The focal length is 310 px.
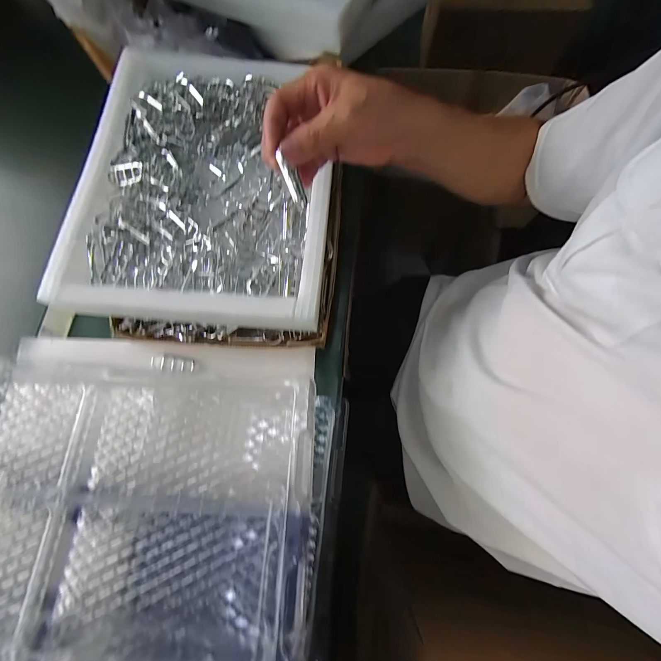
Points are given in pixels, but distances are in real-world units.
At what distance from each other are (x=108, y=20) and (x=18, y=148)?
1.028 ft

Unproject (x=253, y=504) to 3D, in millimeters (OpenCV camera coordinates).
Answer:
(-70, 157, 278)

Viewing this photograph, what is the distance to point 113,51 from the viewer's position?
0.42 meters

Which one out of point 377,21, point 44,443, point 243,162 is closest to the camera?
point 44,443

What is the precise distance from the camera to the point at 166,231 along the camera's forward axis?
1.127ft

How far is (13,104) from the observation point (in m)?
0.51

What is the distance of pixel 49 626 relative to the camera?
0.25 meters

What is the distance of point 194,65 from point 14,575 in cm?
58.1

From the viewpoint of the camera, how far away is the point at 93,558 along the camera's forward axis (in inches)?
10.44

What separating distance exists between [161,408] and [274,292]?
157mm

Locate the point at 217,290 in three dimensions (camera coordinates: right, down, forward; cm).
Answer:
(-11.5, -4.1, 31.3)

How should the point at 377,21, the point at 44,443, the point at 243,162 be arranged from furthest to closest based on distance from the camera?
the point at 377,21 > the point at 243,162 > the point at 44,443

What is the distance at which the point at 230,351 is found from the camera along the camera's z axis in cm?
34.2

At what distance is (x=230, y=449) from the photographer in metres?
0.29

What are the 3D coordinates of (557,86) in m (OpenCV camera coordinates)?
(0.639, -0.688, 0.872)

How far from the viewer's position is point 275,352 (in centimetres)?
33.4

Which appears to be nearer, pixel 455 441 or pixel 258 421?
pixel 258 421

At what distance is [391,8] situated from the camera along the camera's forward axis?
1.513ft

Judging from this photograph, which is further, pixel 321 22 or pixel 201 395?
pixel 321 22

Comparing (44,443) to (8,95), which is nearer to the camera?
(44,443)

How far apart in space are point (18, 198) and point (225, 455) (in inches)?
26.41

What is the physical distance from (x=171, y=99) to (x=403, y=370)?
0.46m

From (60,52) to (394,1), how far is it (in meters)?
0.53
